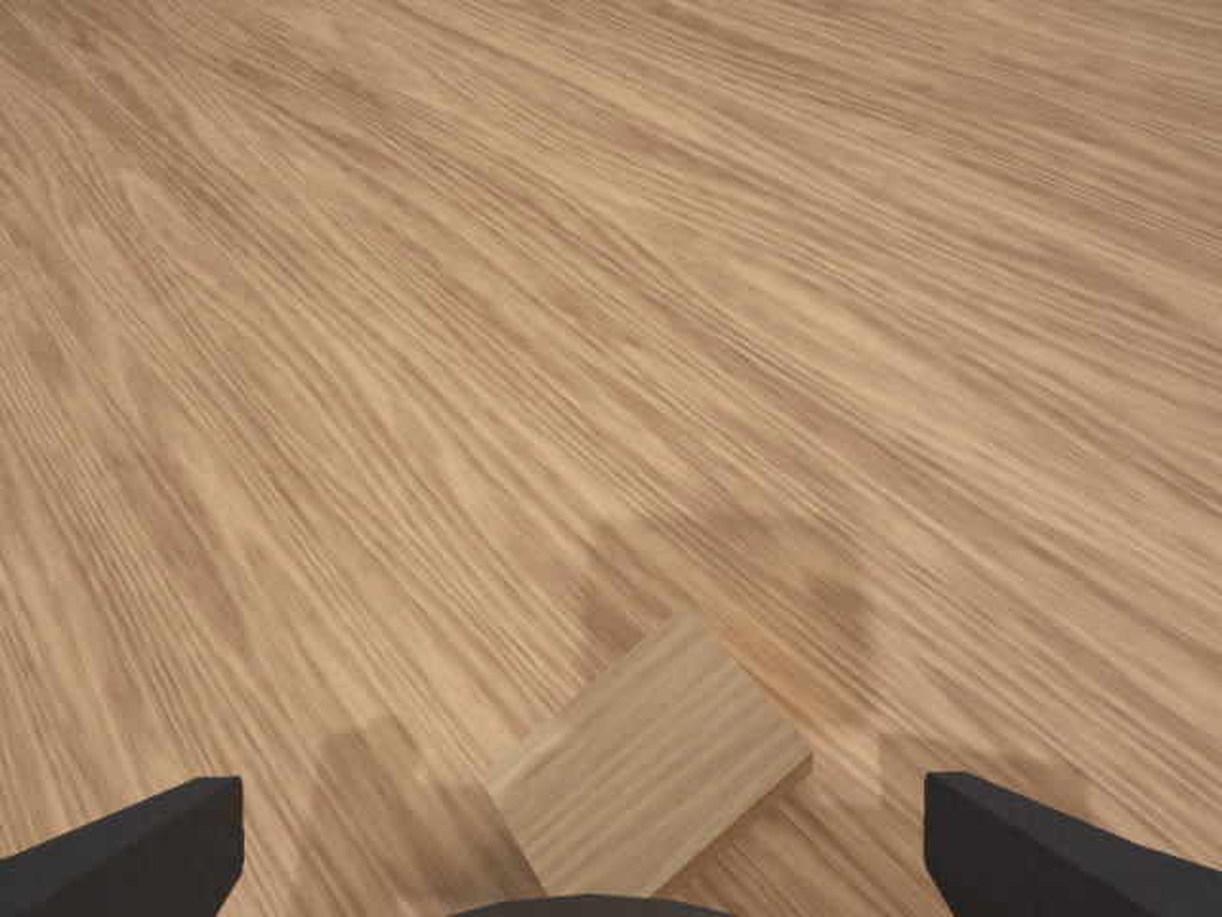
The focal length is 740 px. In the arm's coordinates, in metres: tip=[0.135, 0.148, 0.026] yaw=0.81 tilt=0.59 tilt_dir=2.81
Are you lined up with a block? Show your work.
Block: at (648, 768)
Where the gripper would land: (609, 822)
Error right in the picture ~ 0.007 m
Error up in the picture ~ 0.008 m
Picture right, in the arm's axes = (cos(yaw), sin(yaw)) = (cos(0.81), sin(0.81)) = (0.689, 0.724)
Picture up, in the arm's axes = (-sin(yaw), cos(yaw)) = (-0.724, 0.689)
Move = error right * picture right + error up * picture up = 0.007 * (0.689, 0.724) + 0.008 * (-0.724, 0.689) = (-0.001, 0.011) m
Goal = tip + move = (0.135, 0.148) + (-0.001, 0.011) = (0.134, 0.159) m
Length of the move = sqrt((-0.001)**2 + 0.011**2) = 0.011 m
Lined up (within 0.02 m)? 0.011 < 0.02, so yes
